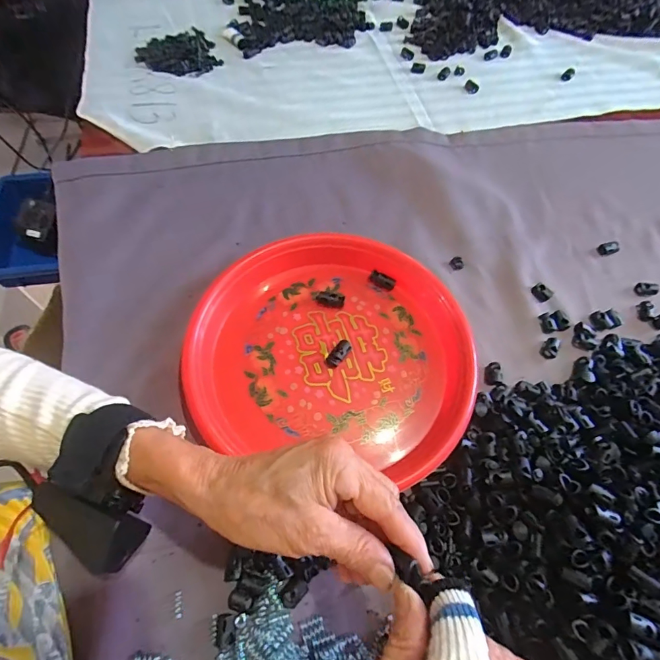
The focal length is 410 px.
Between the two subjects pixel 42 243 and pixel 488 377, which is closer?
pixel 488 377

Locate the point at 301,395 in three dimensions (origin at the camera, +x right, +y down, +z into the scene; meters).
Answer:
(-0.026, 0.060, 0.373)

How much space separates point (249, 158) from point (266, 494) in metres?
0.43

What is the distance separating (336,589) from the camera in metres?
0.31

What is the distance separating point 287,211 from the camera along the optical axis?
0.48 meters

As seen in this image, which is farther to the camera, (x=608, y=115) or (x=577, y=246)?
(x=608, y=115)

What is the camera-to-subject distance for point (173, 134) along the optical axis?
51.9 centimetres

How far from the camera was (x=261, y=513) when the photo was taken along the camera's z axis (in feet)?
0.68

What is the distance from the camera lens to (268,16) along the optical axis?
660 millimetres

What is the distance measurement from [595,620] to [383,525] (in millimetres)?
175

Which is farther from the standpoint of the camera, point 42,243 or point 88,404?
point 42,243

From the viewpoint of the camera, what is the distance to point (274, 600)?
0.982ft

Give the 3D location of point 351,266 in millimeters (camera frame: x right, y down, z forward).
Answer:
(23, -68, 436)

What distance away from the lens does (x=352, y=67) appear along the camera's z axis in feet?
2.04

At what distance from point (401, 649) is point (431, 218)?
40.5 centimetres

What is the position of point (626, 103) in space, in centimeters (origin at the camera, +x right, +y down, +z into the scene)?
(44.1, -33.6, 61.0)

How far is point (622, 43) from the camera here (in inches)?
26.94

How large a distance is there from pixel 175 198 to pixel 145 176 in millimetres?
50

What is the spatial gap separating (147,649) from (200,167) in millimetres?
472

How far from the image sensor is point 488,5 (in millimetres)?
685

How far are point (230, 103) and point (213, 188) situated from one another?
0.528 ft

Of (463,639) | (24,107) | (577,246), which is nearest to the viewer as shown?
(463,639)

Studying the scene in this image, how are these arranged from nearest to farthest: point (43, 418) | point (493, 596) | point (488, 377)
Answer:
point (43, 418) < point (493, 596) < point (488, 377)
